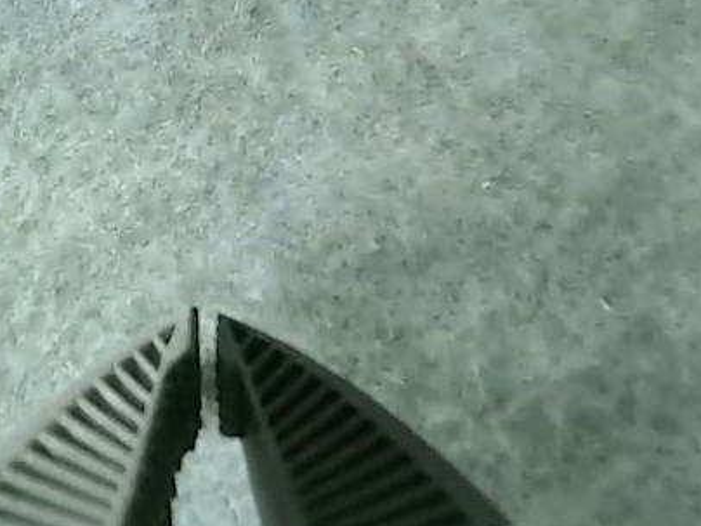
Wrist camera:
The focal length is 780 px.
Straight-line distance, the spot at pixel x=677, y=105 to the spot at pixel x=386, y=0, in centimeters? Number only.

7.1

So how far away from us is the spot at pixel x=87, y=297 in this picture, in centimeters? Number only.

18.9

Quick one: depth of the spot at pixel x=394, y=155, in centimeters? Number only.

17.9

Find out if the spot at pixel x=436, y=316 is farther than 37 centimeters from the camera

nope

